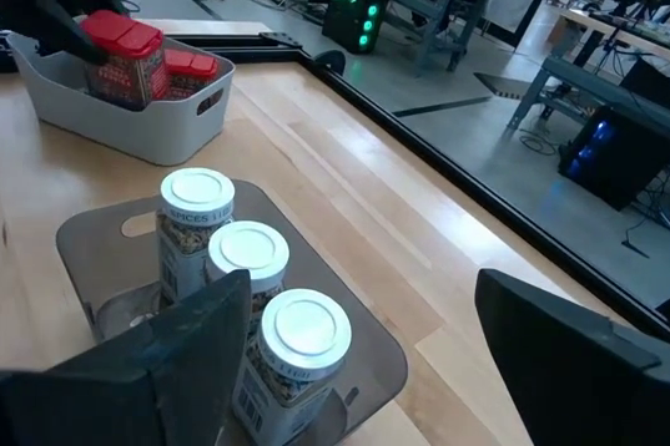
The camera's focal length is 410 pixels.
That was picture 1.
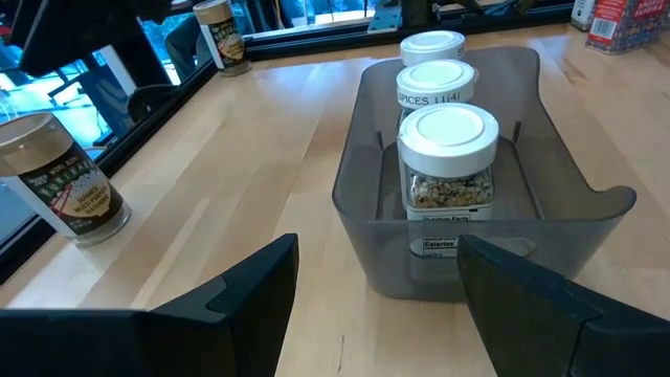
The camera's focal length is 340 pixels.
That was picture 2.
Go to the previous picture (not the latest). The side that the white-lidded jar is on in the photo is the left.
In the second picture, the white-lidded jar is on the right.
